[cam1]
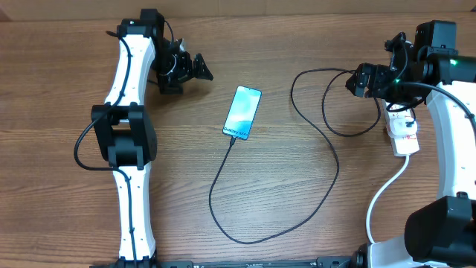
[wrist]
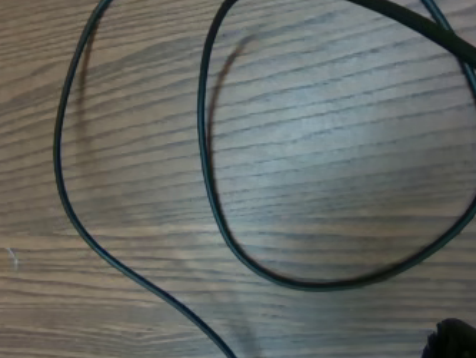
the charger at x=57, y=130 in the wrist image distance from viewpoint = 11.9 inches
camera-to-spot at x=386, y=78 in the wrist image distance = 10.7 inches
